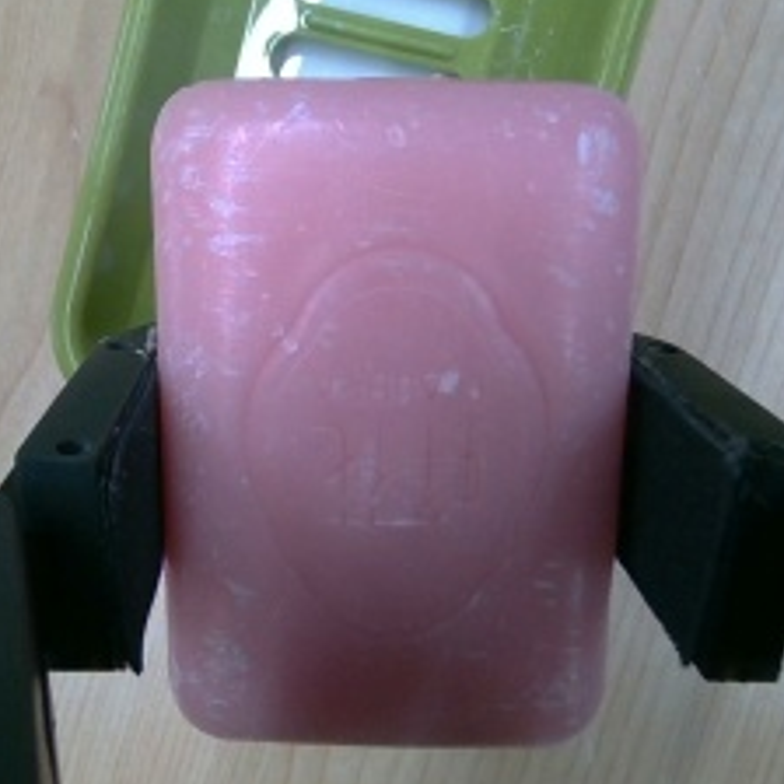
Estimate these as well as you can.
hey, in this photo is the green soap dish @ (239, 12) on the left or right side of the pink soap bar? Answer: left
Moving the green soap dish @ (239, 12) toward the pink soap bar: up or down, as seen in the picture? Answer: down
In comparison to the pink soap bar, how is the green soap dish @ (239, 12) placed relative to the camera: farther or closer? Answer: farther
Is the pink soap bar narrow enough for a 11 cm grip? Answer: yep
